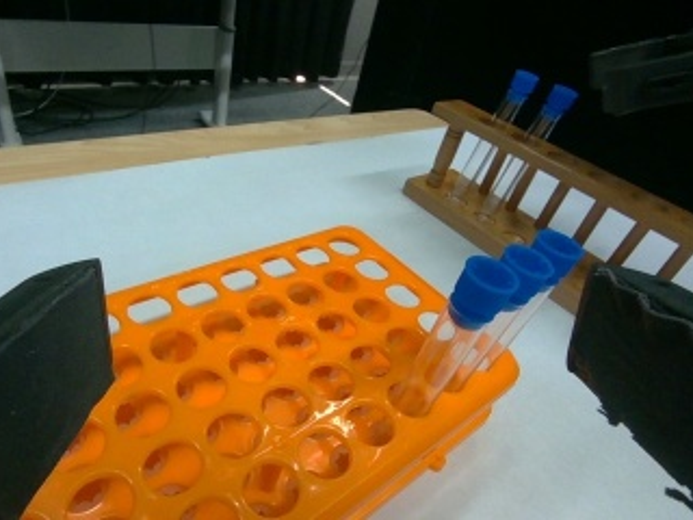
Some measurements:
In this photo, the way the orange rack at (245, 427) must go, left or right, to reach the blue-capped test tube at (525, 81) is right.
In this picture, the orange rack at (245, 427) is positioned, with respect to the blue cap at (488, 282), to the left.
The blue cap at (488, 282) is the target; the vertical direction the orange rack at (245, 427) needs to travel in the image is up.
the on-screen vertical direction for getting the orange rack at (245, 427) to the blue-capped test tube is up
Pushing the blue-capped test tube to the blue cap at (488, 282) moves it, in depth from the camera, closer
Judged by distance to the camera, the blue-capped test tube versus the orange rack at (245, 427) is farther.
